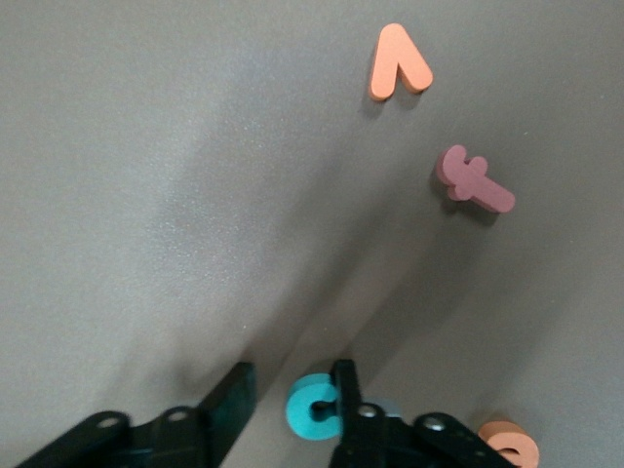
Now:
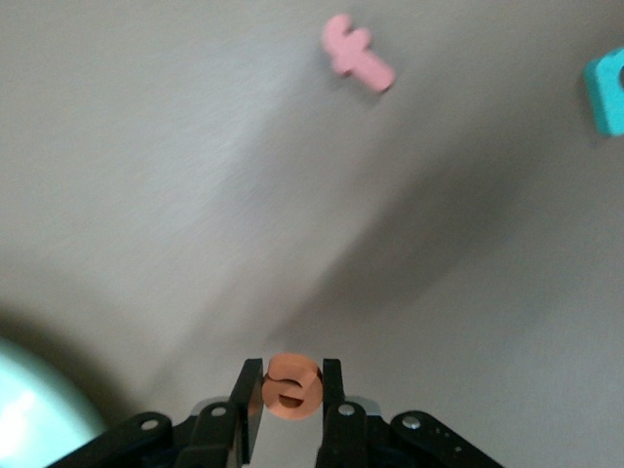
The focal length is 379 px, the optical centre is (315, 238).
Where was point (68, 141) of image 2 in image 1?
[164, 302]
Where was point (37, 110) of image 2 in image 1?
[129, 273]
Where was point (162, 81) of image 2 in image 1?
[267, 228]
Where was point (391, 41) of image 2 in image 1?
[501, 163]
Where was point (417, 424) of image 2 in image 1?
on the gripper
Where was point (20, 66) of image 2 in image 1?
[112, 231]
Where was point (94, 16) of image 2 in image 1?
[192, 170]
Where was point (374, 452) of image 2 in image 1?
on the gripper
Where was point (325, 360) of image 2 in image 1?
on the gripper
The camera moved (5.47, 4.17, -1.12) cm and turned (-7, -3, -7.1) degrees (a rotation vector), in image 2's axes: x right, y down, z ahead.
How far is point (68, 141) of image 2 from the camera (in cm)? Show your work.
In image 1: (164, 302)
Lens distortion: small
Corrected for the turn = (164, 302) rotated by (7, 3, 7.1) degrees = (184, 237)
Shift in x = 184 - 68 = 116 px
Pixels from centre = 184 - 315 = -131 px
Depth = (focal length × move right - pixels from centre × move ahead) / shift = (379 × 5.47 - (-131) × (-1.12)) / 116 = (2073.13 - 146.72) / 116 = 1926.41 / 116 = 16.6 cm
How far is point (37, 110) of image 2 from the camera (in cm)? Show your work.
In image 1: (129, 273)
Lens distortion: small
Corrected for the turn = (129, 273) rotated by (7, 3, 7.1) degrees = (153, 205)
Shift in x = 153 - 37 = 116 px
Pixels from centre = 153 - 315 = -162 px
Depth = (focal length × move right - pixels from centre × move ahead) / shift = (379 × 5.47 - (-162) × (-1.12)) / 116 = (2073.13 - 181.44) / 116 = 1891.69 / 116 = 16.3 cm
